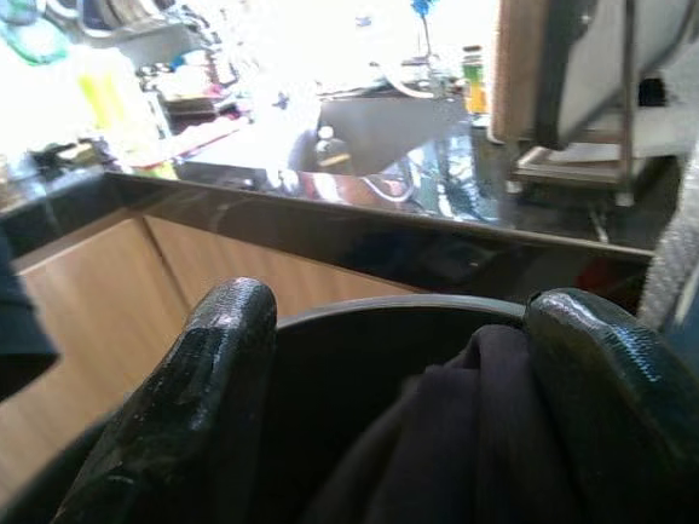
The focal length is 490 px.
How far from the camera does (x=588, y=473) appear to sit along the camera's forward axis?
7.8 centimetres

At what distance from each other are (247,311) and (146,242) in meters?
1.216

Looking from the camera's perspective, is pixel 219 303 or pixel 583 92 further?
pixel 583 92

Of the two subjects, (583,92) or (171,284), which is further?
(171,284)

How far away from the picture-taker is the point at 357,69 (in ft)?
4.071

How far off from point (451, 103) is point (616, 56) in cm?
54.9

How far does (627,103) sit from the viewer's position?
407 millimetres

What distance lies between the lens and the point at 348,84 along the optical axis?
1278 millimetres

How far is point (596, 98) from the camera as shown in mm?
404

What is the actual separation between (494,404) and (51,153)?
54.67 inches

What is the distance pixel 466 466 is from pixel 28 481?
0.235m

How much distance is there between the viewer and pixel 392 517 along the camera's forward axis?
0.094 m

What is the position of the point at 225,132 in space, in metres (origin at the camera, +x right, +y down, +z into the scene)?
(-0.319, -0.334, 1.270)

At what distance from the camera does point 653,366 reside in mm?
66

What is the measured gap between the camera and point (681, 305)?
31.2 centimetres

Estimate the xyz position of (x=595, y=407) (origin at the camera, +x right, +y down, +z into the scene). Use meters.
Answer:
(0.037, 0.022, 0.073)

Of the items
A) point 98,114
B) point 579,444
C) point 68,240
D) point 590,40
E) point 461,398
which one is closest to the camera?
point 579,444

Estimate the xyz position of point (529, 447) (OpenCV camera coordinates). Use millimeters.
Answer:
(32, 33, 88)

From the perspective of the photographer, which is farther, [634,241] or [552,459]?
[634,241]

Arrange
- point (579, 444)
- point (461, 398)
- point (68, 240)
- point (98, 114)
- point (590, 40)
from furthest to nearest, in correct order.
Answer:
1. point (98, 114)
2. point (68, 240)
3. point (590, 40)
4. point (461, 398)
5. point (579, 444)

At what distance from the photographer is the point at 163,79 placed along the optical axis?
1.448 meters

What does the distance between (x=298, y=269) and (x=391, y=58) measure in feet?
2.059

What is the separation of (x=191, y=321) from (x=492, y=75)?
42.1 cm
